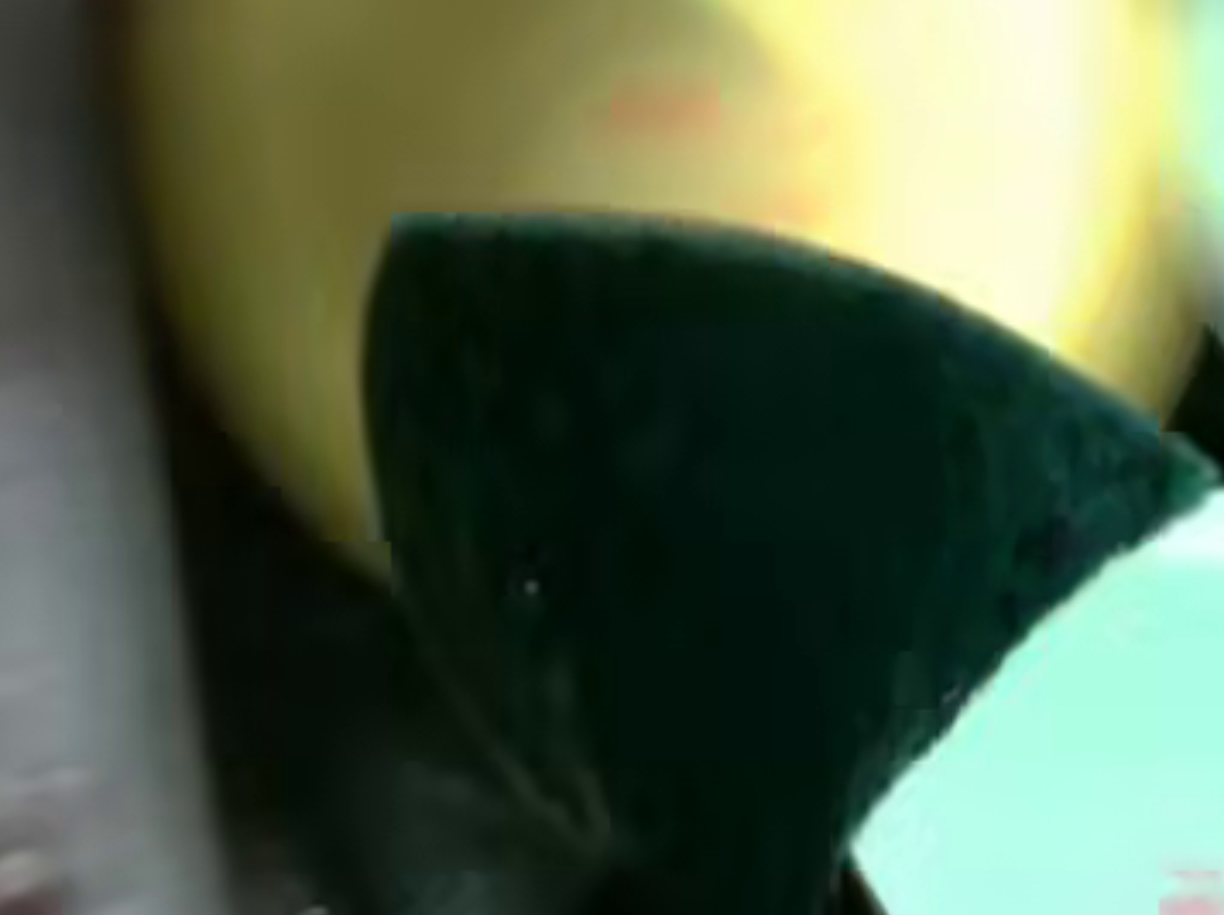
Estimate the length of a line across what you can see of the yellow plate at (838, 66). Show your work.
True size: about 18.9 cm
Opposite edges: (163, 239), (1163, 143)
Size in the image = sqrt((1163 - 163)^2 + (239 - 143)^2) = 1005 px
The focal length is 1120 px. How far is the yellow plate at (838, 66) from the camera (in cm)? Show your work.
Distance = focal length * true size / size in the image = 1120 * 18.9 / 1005 = 21.1 cm
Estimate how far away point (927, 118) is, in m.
0.223
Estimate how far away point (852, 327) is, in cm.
7.6
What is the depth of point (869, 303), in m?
0.076
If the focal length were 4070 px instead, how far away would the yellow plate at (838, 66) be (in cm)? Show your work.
Distance = focal length * true size / size in the image = 4070 * 18.9 / 1005 = 76.5 cm
